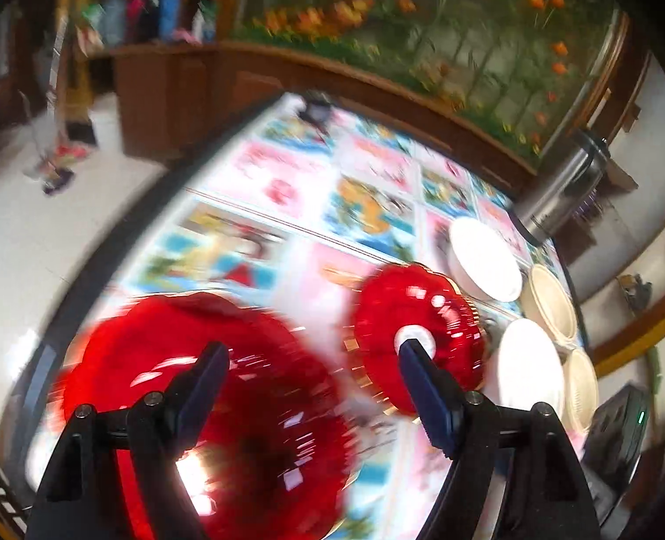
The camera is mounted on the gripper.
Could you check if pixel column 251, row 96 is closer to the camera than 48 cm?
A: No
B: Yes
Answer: A
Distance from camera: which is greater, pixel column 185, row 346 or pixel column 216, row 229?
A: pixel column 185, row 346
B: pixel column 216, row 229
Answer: B
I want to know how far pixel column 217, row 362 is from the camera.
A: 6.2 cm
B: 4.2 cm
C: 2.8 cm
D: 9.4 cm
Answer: D
